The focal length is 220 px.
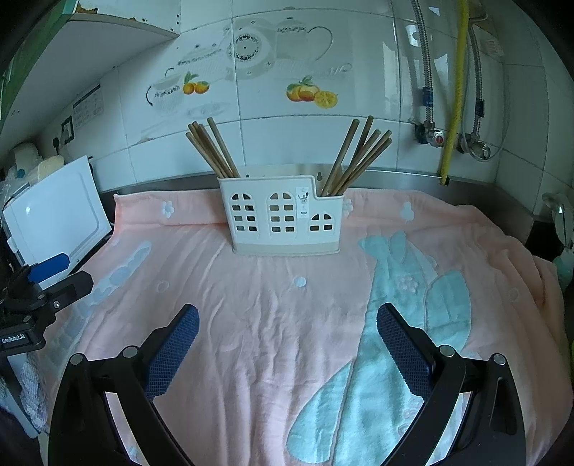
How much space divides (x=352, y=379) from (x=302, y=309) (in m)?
0.115

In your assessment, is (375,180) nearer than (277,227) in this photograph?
No

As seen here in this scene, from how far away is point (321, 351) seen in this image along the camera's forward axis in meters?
0.229

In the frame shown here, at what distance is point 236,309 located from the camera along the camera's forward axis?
288 mm

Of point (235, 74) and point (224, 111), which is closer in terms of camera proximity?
point (235, 74)

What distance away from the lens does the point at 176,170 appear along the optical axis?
47.3cm

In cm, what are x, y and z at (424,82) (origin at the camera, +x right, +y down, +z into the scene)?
(28.5, -33.2, 29.4)

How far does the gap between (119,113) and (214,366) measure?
619 millimetres

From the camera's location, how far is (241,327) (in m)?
0.263

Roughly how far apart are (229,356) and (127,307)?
0.205m

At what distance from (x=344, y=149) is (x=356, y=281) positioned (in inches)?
7.52

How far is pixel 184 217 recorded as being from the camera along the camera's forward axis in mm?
484

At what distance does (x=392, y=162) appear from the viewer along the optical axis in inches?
16.27

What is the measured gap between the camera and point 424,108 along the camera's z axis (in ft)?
1.078

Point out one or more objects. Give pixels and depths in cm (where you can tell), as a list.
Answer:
- pink towel [269,305]: 29.1 cm
- yellow hose [460,89]
- white house-shaped utensil holder [282,222]: 34.6 cm
- white cutting board [57,214]

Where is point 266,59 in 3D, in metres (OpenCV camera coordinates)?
(-0.039, -0.358, 0.317)

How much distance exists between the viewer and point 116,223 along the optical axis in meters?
0.485
